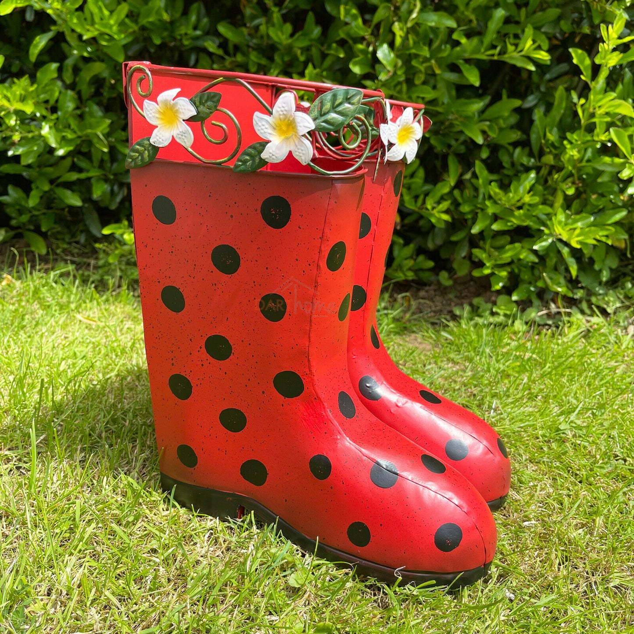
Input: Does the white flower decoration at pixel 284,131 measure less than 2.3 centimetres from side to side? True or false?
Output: false
